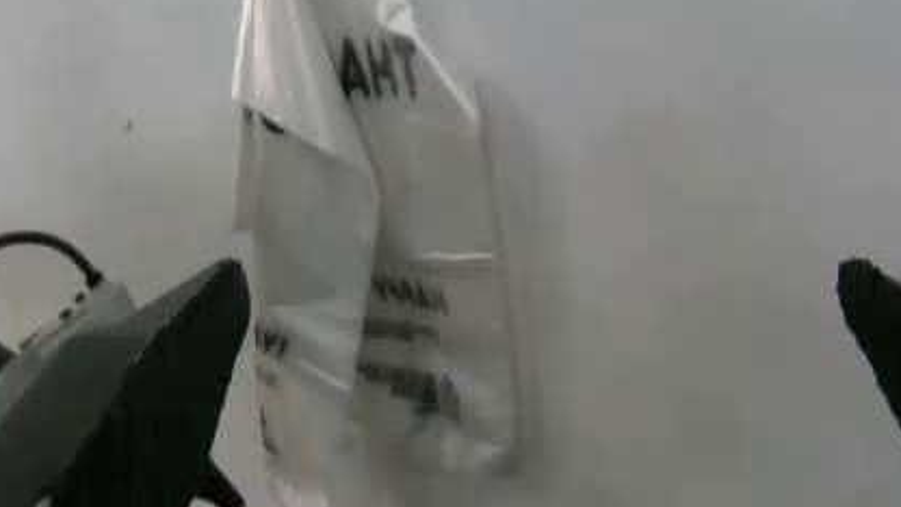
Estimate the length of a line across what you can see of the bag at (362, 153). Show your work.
Physical size ~ 18.3 cm
Edge pixels: (242, 168), (483, 140)
Size in pixels = sqrt((483 - 242)**2 + (168 - 140)**2) = 243 px
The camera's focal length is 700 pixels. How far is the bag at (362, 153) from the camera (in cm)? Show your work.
Depth = focal length * physical size / size in pixels = 700 * 18.3 / 243 = 52.7 cm
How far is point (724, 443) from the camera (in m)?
0.498
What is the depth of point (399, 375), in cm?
57.7
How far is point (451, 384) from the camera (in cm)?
56.1
